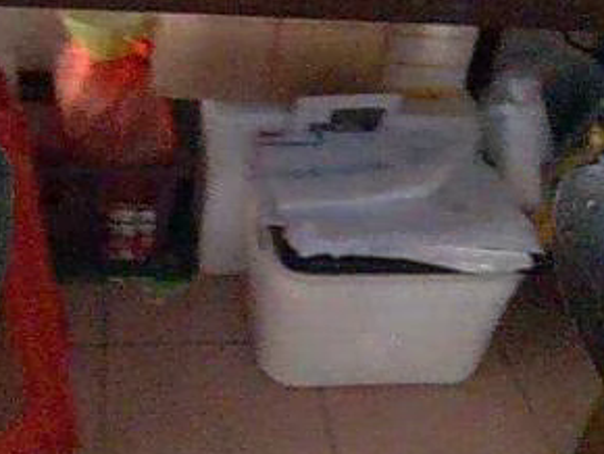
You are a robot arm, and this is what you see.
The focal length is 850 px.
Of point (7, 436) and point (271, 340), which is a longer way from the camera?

Point (271, 340).

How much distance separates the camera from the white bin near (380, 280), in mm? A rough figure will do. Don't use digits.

One thousand eighteen millimetres.

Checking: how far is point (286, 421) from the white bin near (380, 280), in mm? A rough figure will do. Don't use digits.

Two hundred twenty-six millimetres.

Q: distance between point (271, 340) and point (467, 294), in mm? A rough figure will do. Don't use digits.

Two hundred forty-nine millimetres.

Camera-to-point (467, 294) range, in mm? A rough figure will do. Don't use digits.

One thousand sixty-two millimetres.

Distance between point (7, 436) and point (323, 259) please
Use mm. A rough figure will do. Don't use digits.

Three hundred ninety-six millimetres.

